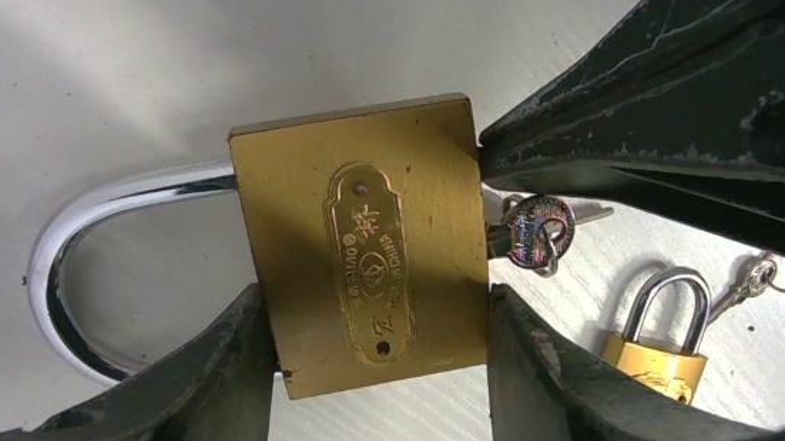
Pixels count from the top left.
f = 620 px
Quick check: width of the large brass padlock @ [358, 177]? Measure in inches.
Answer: 1.9 inches
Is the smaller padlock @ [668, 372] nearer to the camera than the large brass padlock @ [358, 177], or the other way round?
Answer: the large brass padlock
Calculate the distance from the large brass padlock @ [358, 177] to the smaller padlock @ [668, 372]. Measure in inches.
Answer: 5.2 inches
